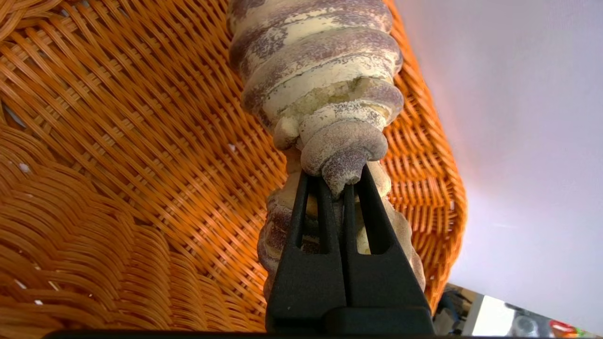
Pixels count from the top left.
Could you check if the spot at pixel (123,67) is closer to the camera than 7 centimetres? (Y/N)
N
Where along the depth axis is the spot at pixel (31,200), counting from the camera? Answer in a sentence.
In camera coordinates, the spot at pixel (31,200) has a depth of 10.3 centimetres.
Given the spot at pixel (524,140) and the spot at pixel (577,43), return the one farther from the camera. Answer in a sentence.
Depth comparison of the spot at pixel (524,140) and the spot at pixel (577,43): the farther is the spot at pixel (524,140).
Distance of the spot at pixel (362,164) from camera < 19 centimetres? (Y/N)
Y
